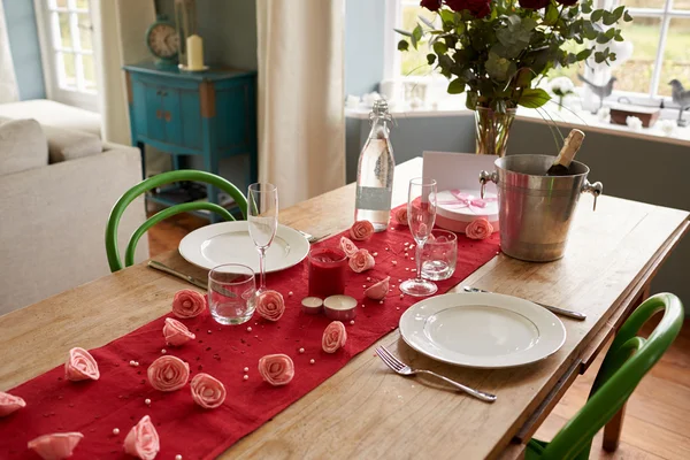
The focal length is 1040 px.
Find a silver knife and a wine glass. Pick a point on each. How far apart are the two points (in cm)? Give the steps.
Silver knife: at (542, 305), depth ≈ 177.3 cm
Wine glass: at (420, 230), depth ≈ 181.8 cm
Gap across the image ≈ 24.2 cm
Depth gap = 181.8 - 177.3 = 4.5 cm
Total distance = √(gap across the image² + depth gap²) = √(24.2² + 4.5²) = 24.6 cm
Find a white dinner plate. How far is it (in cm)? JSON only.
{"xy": [482, 330], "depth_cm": 167.1}
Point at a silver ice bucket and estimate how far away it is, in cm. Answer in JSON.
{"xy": [536, 205], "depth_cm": 190.5}
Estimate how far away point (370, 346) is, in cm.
163.6
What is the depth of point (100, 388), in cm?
151.7
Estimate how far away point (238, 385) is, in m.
1.528
